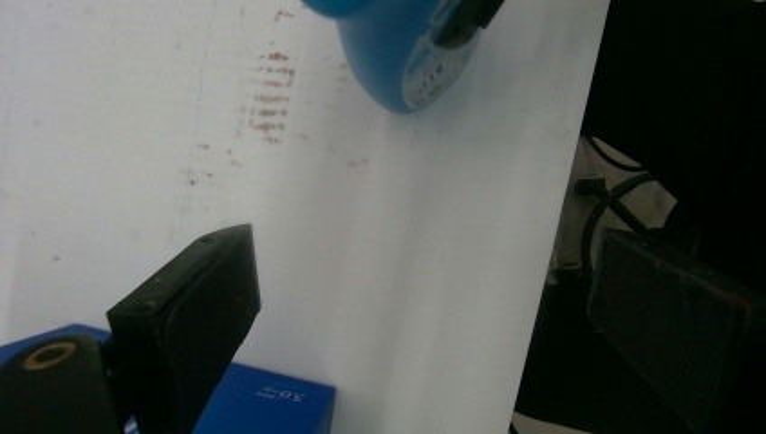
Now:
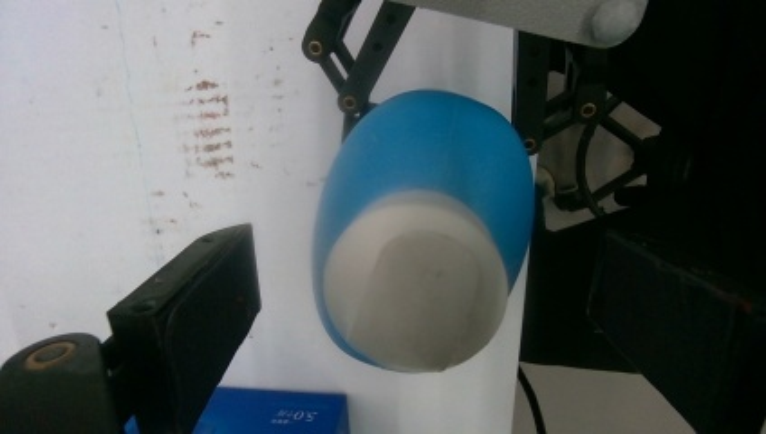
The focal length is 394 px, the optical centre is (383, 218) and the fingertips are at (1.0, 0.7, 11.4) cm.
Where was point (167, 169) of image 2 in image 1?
[219, 124]
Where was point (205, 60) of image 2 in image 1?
[283, 35]
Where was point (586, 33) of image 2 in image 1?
out of view
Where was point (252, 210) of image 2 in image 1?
[288, 179]
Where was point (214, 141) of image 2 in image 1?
[270, 108]
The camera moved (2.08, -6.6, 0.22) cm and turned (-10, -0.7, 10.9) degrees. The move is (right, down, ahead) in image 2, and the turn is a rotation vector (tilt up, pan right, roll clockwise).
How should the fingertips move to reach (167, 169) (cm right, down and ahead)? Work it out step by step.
Match in image 1: (219, 124)
Lens distortion: small
Corrected for the turn = (219, 124) rotated by (10, 0.7, -10.9) degrees = (194, 83)
Parallax in y = 83 - 169 = -86 px
Pixels from centre = 83 - 218 = -135 px
Depth = (focal length · move down - pixels from centre · move ahead) / parallax = (394 · (-6.6) - (-135) · 0.22) / (-86) = (-2600.4 - (-29.7)) / (-86) = -2570.7 / (-86) = 29.9 cm
Right of the camera ≈ -16.6 cm
Down from the camera ≈ -3.8 cm
Offset = (right, down, depth) - fingertips = (-16.6, -3.8, 29.9) - (1.0, 0.7, 11.4) = (-17.6, -4.5, 18.5) cm
Between the fingers? no
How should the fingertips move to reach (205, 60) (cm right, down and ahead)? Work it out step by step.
Match in image 1: (283, 35)
Lens distortion: small
Corrected for the turn = (283, 35) rotated by (10, 0.7, -10.9) degrees = (236, -30)
Parallax in y = -30 - 60 = -90 px
Pixels from centre = -30 - 218 = -248 px
Depth = (focal length · move down - pixels from centre · move ahead) / parallax = (394 · (-6.6) - (-248) · 0.22) / (-90) = (-2600.4 - (-54.56)) / (-90) = -2545.84 / (-90) = 28.3 cm
Right of the camera = (x - centre x) · depth / focal length = (205 - 383) · 28.3 / 394 = -12.8 cm
Down from the camera = (y - centre y) · depth / focal length = (60 - 218) · 28.3 / 394 = -11.3 cm
Offset = (right, down, depth) - fingertips = (-12.8, -11.3, 28.3) - (1.0, 0.7, 11.4) = (-13.8, -12.0, 16.9) cm
Between the fingers? no
